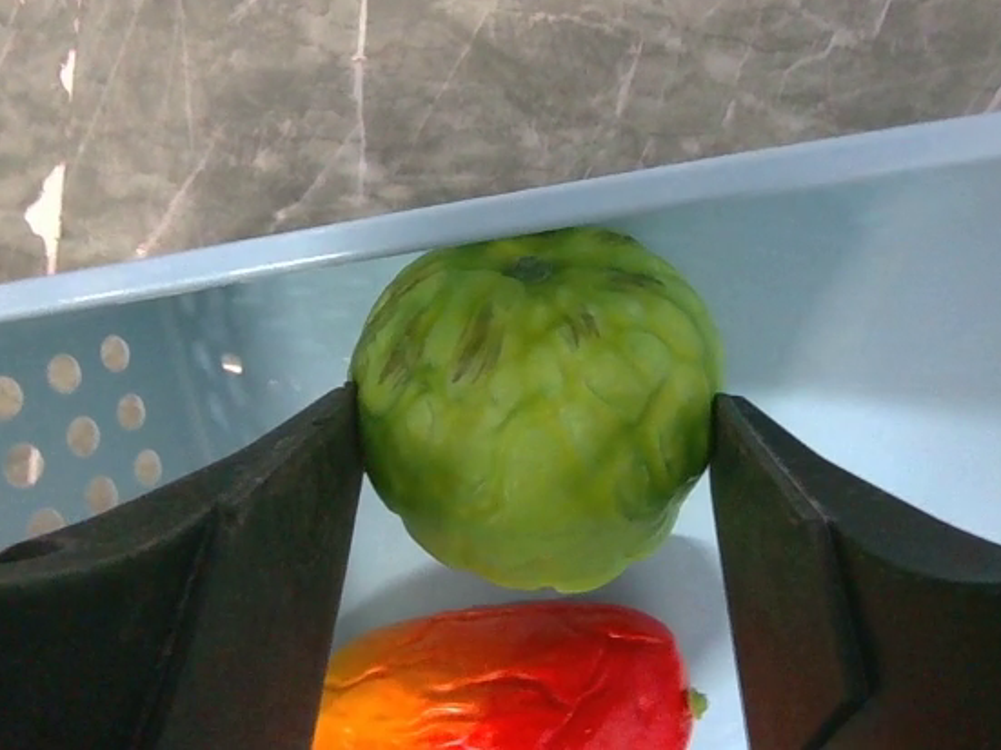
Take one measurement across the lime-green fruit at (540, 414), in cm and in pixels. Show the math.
Physical span ≈ 6.3 cm
Edge pixels: (361, 443), (720, 386)
Span in the image = √((720 - 361)² + (443 - 386)²) = 363 px
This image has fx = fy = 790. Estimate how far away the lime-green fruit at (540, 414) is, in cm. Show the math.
Depth = focal length · physical span / span in the image = 790 · 6.3 / 363 = 13.7 cm
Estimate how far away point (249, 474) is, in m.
0.100
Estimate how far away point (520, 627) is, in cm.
18.7
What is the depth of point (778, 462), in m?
0.104
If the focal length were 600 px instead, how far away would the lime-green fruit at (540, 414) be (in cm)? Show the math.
Depth = focal length · physical span / span in the image = 600 · 6.3 / 363 = 10.4 cm
